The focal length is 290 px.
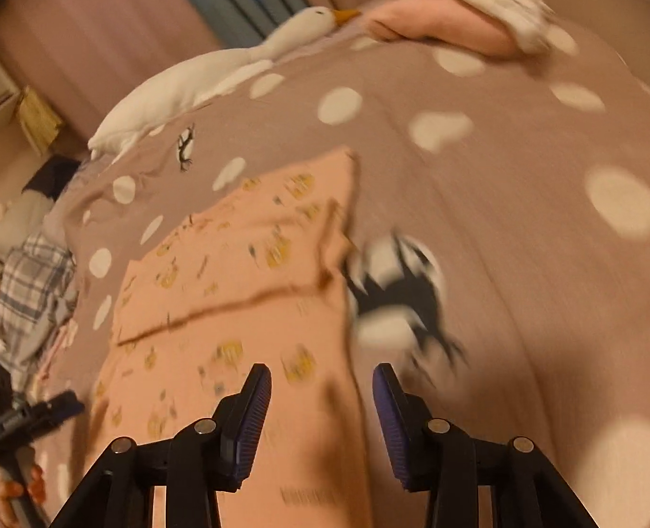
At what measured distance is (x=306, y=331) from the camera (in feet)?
0.587

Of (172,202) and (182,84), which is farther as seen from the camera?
(182,84)

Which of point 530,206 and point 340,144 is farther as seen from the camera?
point 340,144

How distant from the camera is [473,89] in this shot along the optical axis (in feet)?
0.878

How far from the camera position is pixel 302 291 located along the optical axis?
0.201 metres

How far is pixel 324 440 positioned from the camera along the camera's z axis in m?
0.131

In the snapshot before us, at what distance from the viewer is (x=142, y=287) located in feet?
1.077

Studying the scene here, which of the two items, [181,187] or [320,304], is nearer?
[320,304]

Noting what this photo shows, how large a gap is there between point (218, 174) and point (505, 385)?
1.558 feet

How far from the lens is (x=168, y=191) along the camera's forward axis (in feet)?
1.685

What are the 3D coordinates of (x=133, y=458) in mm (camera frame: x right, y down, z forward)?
(-52, 50, 52)

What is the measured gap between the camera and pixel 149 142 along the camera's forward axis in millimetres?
540

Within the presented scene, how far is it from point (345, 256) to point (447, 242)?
0.070 metres

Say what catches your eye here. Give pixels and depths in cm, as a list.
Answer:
- white plush goose (211, 69): 58.4 cm

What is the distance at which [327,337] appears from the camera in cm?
16.9

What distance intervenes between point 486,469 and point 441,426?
1.9 cm

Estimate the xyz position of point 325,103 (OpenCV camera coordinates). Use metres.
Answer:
(0.000, -0.234, 0.381)

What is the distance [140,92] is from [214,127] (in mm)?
355
